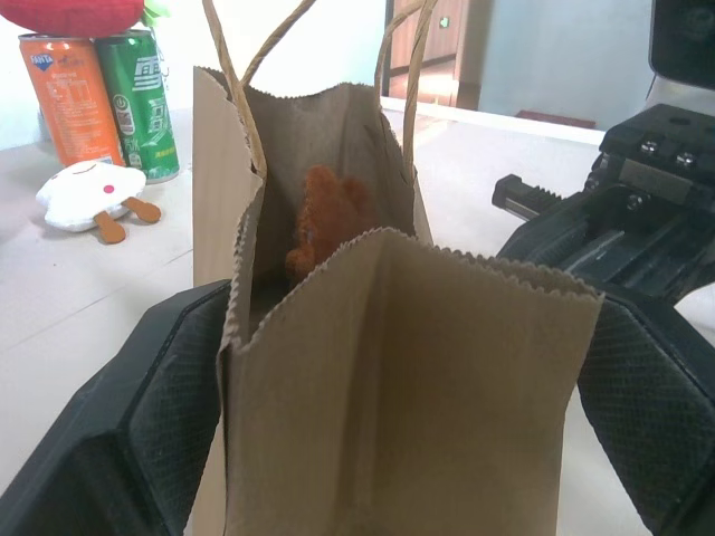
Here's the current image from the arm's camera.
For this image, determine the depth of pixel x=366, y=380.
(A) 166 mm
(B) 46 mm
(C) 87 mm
C
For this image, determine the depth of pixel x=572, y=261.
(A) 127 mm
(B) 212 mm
A
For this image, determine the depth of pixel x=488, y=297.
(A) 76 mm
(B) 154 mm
A
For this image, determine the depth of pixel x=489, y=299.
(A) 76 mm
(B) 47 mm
A
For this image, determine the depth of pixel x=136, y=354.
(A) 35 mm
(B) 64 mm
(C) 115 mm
B
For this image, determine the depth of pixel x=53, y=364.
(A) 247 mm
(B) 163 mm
A
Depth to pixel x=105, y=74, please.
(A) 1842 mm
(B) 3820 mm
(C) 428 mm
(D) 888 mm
C
